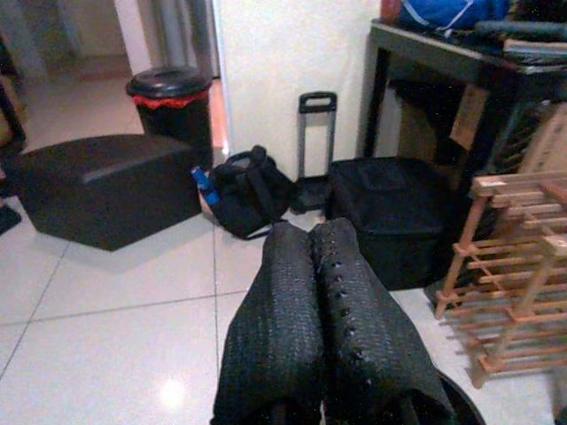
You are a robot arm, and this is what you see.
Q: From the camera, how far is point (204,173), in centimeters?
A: 117.6cm
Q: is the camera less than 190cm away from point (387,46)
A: yes
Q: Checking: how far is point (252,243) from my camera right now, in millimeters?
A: 1248mm
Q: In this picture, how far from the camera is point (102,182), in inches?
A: 42.7in
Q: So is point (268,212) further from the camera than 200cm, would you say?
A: no
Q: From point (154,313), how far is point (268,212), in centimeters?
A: 47.0cm
